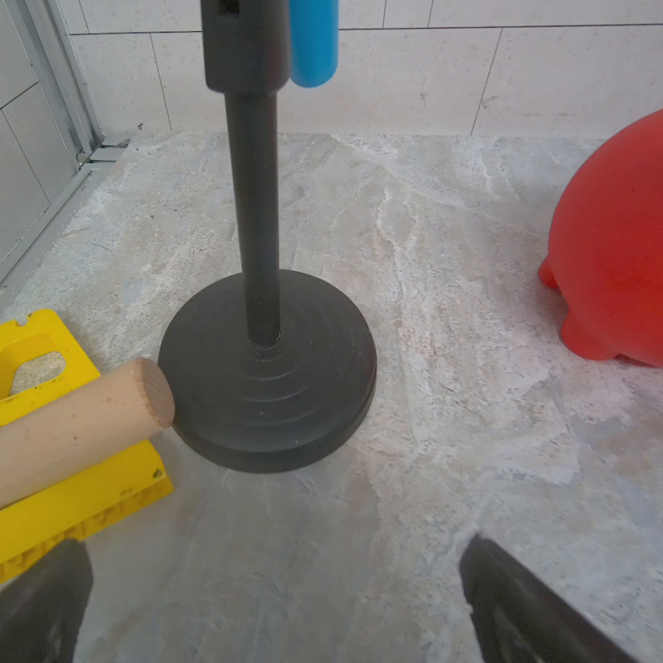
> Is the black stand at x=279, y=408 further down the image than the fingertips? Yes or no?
no
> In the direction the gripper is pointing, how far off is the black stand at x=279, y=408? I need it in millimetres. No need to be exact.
78
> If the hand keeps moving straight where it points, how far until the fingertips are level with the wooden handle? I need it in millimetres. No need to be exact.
53
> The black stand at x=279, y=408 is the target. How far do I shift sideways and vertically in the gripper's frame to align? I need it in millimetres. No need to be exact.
1 right and 21 down
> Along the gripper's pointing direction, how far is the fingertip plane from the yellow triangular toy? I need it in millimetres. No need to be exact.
42
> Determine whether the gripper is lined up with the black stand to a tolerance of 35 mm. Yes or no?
yes
